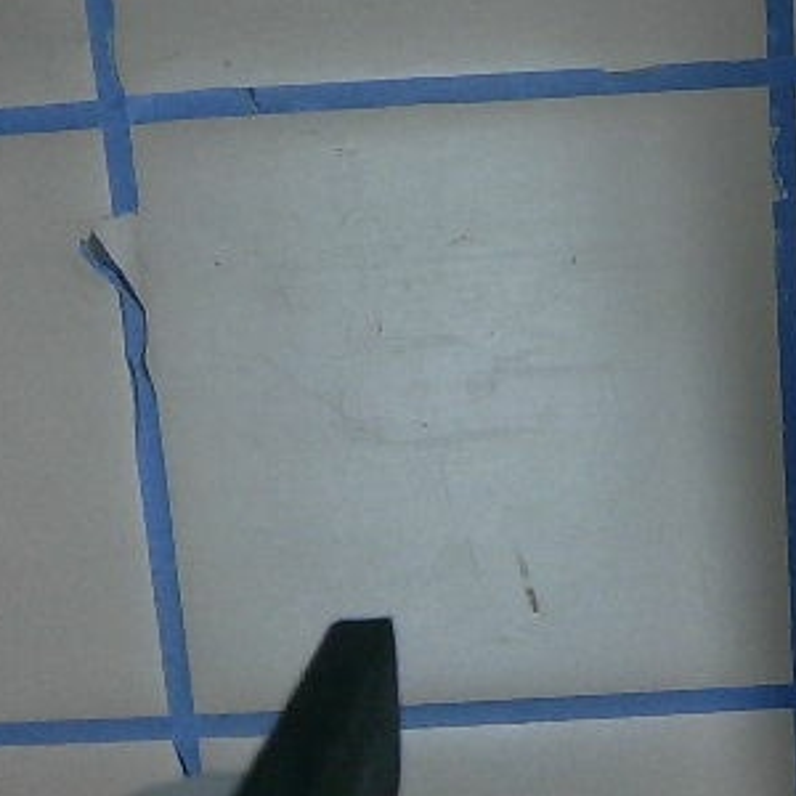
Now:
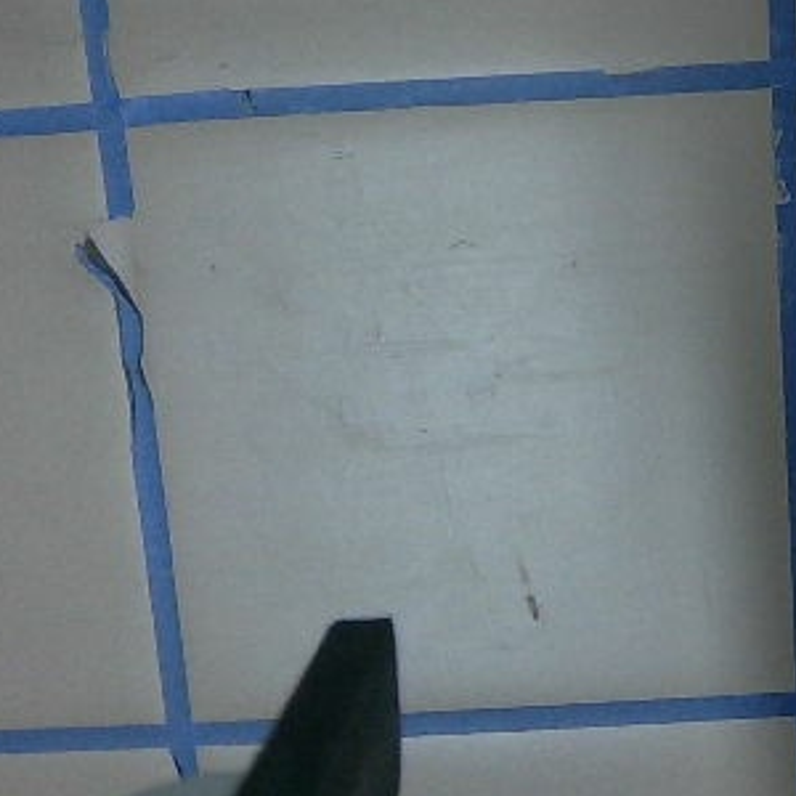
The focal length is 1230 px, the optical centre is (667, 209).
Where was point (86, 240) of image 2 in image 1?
[90, 236]
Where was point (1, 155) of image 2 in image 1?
[6, 152]
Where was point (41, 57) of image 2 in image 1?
[46, 54]
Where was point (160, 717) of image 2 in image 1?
[163, 709]
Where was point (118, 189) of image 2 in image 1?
[122, 186]
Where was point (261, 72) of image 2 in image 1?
[264, 70]
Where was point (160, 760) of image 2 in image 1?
[163, 752]
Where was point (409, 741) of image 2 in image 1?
[410, 734]
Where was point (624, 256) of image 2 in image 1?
[623, 252]
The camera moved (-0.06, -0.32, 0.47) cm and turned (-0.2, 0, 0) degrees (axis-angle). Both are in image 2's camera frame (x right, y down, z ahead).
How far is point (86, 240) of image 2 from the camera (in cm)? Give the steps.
Same point in image 1: (90, 236)
Lens distortion: small
With the camera's turn undone = (90, 236) rotated by (0.2, 0, 0) degrees = (90, 232)
Parallax in y = 232 - 240 = -8 px, too small to triangulate
Depth ≈ 44.7 cm
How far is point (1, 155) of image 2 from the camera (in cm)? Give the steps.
Same point in image 1: (6, 152)
Lens distortion: small
With the camera's turn undone = (6, 152) rotated by (0.2, 0, 0) degrees = (6, 148)
Parallax in y = 148 - 155 = -7 px, too small to triangulate
Depth ≈ 44.2 cm
